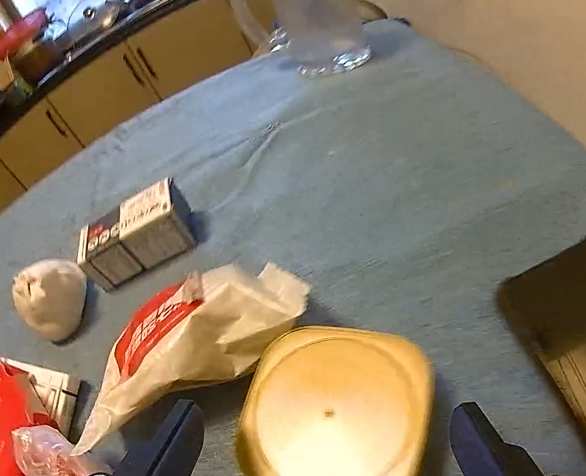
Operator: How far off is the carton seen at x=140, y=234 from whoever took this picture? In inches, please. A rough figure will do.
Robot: approx. 9 inches
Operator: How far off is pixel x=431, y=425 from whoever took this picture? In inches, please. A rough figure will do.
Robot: approx. 5 inches
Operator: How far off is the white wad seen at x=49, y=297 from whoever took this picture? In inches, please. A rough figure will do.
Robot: approx. 8 inches
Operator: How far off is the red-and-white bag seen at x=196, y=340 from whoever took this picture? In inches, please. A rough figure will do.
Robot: approx. 6 inches
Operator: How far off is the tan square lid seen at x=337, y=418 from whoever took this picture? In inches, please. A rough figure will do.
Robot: approx. 5 inches
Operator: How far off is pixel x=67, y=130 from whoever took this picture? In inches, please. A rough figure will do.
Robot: approx. 50 inches
